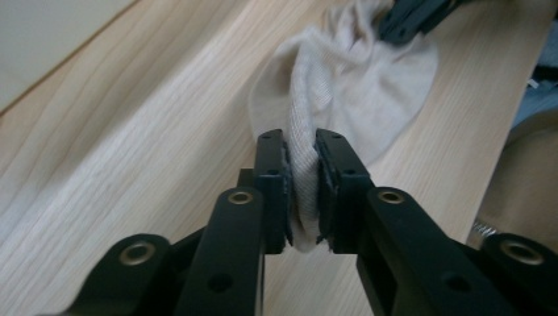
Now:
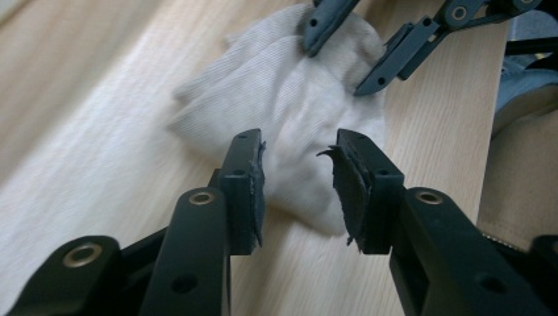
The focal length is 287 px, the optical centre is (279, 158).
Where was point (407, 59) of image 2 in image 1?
moved
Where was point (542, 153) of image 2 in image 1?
[551, 162]
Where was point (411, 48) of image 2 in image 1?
moved
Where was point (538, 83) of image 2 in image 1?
out of view
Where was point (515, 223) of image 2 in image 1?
[513, 216]
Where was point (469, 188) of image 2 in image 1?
[479, 176]
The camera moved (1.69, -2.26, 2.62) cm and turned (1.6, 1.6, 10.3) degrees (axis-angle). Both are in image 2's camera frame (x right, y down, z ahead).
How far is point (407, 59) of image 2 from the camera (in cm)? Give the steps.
Same point in image 1: it moved, so can't triangulate
Depth ~ 12.7 cm
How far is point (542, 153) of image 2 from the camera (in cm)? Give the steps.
Same point in image 1: (551, 162)
Lens distortion: small
With the camera's turn undone = (551, 162) rotated by (-1.6, -1.6, -10.3) degrees = (533, 123)
Shift in y = 123 - 153 = -30 px
Pixels from centre = 123 - 158 = -35 px
Depth = (focal length * move down - pixels from centre * move ahead) / shift = (287 * (-2.26) - (-35) * 2.62) / (-30) = (-648.62 - (-91.7)) / (-30) = -556.92 / (-30) = 18.6 cm
